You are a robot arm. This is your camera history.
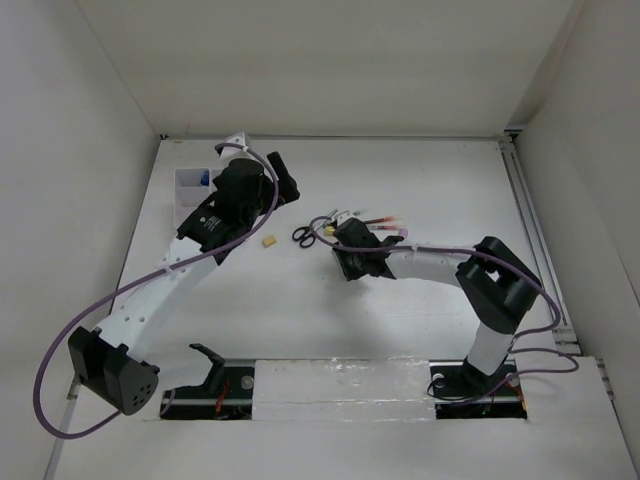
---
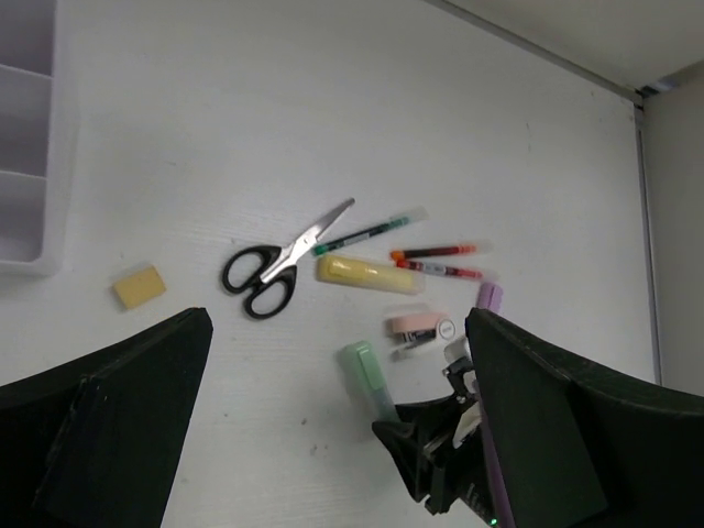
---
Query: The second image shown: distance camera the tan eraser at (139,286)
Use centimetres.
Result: 33.0 cm
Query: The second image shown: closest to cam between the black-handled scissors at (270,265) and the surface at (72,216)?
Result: The surface at (72,216)
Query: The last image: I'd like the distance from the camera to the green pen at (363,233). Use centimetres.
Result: 43.4 cm
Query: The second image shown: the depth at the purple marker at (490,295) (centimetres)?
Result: 50.1 cm
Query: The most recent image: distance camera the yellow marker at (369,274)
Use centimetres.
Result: 42.3 cm
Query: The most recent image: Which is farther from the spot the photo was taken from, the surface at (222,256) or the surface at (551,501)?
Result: The surface at (222,256)
